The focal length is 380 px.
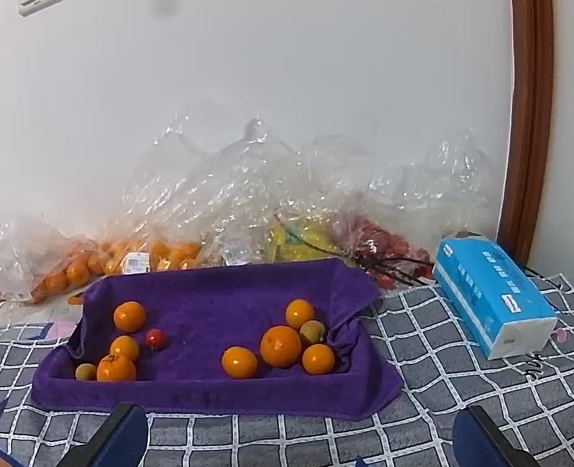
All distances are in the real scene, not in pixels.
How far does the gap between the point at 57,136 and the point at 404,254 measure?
592 mm

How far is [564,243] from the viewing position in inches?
20.41

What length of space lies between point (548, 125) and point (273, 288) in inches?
20.96

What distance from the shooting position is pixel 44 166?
22.79 inches

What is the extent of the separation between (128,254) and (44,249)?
0.448 feet

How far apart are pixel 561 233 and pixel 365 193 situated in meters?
0.347

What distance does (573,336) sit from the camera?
1.204 feet

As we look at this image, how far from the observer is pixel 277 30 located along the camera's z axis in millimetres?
524

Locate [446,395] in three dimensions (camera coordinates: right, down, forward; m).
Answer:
(0.149, 0.146, 0.311)

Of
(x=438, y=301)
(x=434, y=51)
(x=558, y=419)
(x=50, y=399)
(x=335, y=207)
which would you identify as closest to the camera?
(x=558, y=419)

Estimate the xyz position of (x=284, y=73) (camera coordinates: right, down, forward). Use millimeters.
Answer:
(-5, -247, 553)

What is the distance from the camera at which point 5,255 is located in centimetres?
43.2

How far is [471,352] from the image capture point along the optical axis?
35.4 cm

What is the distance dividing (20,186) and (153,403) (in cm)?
52.4

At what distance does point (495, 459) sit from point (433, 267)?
0.470 m

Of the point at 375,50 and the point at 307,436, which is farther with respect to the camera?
the point at 375,50

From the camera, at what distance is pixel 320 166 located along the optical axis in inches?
17.60

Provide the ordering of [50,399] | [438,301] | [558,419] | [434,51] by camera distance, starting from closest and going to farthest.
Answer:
[558,419]
[50,399]
[438,301]
[434,51]

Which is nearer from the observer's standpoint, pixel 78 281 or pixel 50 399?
pixel 50 399

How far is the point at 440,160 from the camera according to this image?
1.754 feet

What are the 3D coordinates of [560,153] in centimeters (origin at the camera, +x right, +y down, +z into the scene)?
(44.7, -15.5, 51.1)

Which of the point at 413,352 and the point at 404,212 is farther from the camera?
the point at 404,212

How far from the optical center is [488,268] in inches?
15.52
